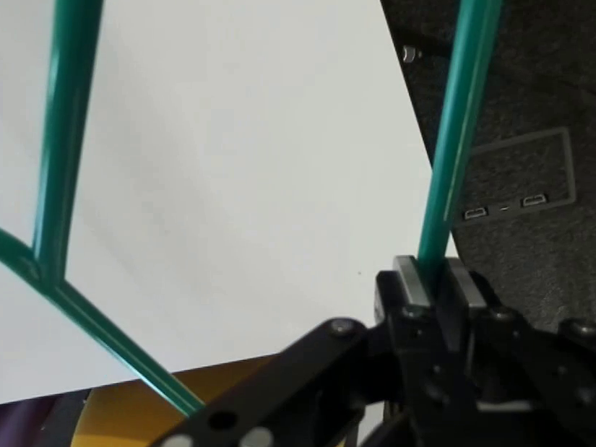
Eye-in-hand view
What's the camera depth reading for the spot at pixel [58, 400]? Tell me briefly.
About 100.5 centimeters.
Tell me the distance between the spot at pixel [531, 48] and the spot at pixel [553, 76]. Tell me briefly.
About 8.3 centimeters, straight-line.
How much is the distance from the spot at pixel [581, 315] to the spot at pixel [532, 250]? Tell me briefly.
About 28.2 centimeters apart.
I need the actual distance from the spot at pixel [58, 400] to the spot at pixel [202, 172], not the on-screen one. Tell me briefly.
Straight line: 74.6 centimeters.
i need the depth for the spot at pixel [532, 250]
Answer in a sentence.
Its depth is about 130.9 centimeters.
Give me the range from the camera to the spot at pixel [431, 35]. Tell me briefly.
Roughly 107.8 centimeters from the viewpoint.
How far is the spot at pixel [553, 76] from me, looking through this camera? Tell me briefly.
Estimated at 107.2 centimeters.
